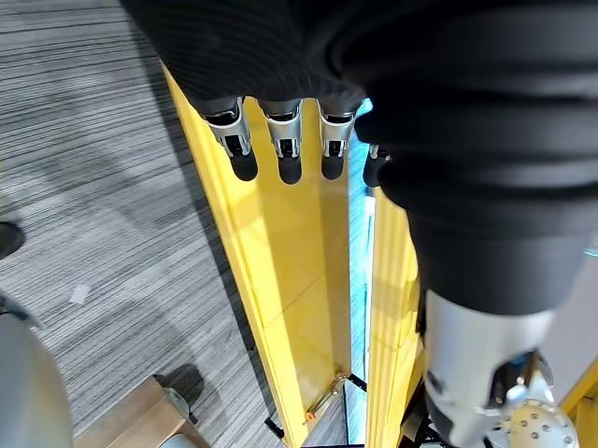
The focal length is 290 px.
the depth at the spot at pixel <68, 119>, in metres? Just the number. 0.558
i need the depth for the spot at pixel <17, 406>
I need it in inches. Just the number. 7.9
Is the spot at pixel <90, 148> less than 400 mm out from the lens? No
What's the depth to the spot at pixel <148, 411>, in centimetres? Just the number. 80.7
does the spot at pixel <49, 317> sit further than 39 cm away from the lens Yes
